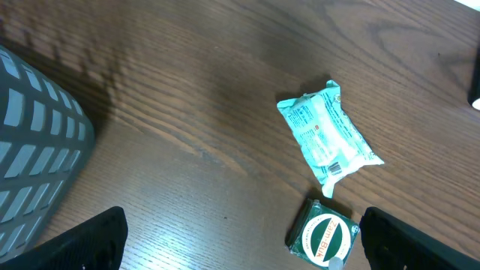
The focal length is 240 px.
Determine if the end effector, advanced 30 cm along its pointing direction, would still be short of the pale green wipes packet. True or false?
false
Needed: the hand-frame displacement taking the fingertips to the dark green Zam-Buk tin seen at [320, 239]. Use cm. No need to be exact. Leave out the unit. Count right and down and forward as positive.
[9, 15, 12]
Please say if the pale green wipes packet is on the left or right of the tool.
right
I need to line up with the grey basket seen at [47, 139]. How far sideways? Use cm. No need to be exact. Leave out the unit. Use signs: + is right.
-14
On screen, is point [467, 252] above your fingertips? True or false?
false
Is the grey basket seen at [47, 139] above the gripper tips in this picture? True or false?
true
